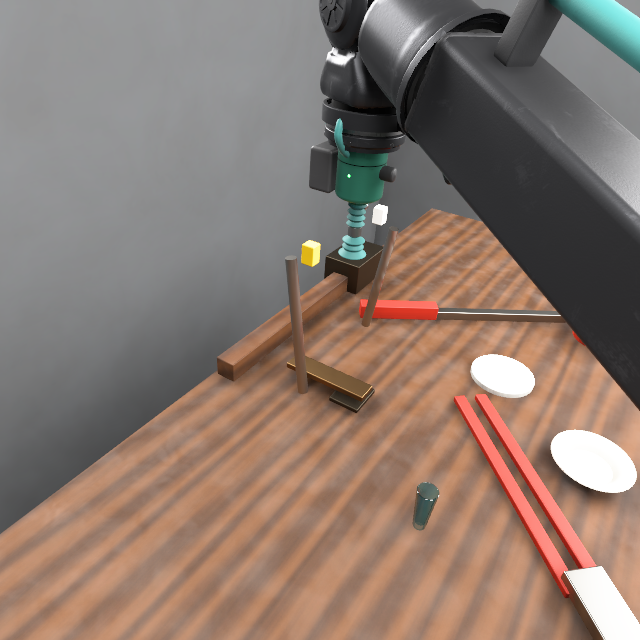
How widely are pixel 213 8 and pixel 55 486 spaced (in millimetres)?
1390

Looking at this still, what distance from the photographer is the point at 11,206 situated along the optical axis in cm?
111.4

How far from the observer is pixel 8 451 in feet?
4.336

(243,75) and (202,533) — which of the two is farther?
(243,75)

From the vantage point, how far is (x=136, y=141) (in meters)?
1.326

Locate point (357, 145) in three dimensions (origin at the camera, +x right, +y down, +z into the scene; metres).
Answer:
(0.028, -0.129, 0.386)

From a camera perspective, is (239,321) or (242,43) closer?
(242,43)

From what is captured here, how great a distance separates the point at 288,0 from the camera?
5.326 ft

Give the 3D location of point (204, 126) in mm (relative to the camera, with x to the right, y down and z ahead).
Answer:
(-332, -556, 1507)

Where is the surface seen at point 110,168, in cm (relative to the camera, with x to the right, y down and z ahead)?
(-51.5, -37.3, 128.9)

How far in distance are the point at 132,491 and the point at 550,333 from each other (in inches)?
31.14

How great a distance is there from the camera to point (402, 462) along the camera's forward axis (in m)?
0.723

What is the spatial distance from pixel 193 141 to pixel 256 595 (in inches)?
49.75

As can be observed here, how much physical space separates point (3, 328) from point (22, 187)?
32.3cm

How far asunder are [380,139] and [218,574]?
1.573 feet

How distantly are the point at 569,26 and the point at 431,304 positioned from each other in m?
1.612

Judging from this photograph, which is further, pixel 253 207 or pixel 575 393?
pixel 253 207

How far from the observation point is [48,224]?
3.938 feet

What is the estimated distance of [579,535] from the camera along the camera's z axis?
0.643 metres

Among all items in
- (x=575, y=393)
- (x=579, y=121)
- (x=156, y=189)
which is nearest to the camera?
(x=579, y=121)

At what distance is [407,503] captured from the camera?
0.667 meters

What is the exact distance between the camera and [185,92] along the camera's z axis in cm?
140.5

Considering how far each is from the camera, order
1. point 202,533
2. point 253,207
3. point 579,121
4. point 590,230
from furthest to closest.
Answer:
point 253,207, point 202,533, point 579,121, point 590,230
